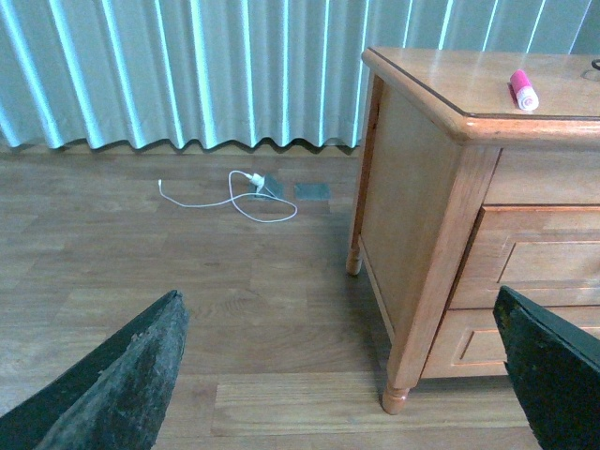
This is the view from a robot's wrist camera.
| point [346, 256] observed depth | 39.7 inches |
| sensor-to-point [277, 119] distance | 59.7 inches |
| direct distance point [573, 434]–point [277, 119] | 60.3 inches |
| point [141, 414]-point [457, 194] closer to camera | Point [141, 414] |
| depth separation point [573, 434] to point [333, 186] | 50.3 inches |
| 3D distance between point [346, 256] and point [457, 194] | 25.4 inches |
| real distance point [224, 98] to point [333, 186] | 21.9 inches |
